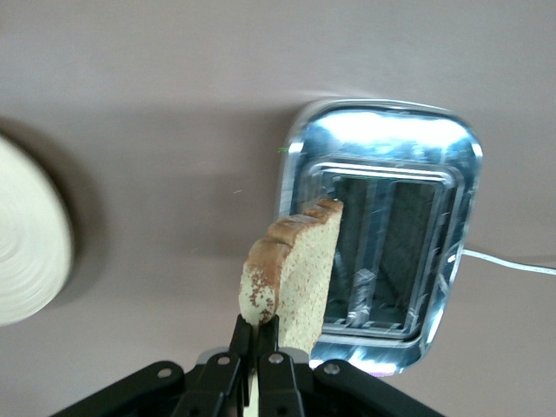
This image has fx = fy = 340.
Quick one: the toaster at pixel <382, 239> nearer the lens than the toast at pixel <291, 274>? No
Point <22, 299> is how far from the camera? 0.484 meters
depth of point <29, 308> 0.481 meters
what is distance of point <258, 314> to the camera 0.146 meters
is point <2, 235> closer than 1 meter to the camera Yes
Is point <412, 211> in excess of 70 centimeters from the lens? No
